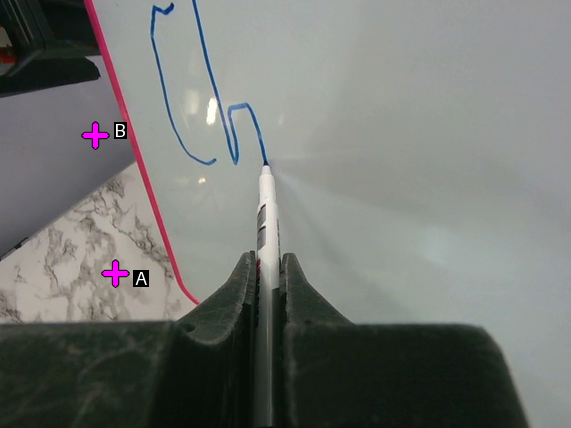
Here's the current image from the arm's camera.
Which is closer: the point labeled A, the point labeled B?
point labeled A
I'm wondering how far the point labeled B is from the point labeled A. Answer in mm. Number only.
195
